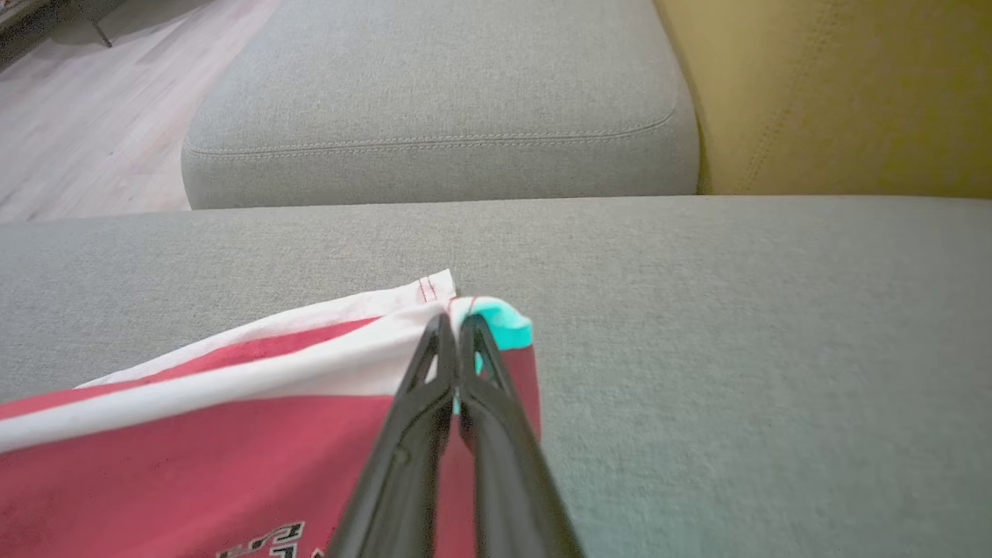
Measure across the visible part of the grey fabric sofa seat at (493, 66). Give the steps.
Real size ≈ 49.1 cm
Endpoints: (225, 74), (675, 61)
Size in pixels = √((675 - 225)² + (74 - 61)²) = 450 px
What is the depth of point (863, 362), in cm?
17.9
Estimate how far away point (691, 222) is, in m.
0.244
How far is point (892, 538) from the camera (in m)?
0.139
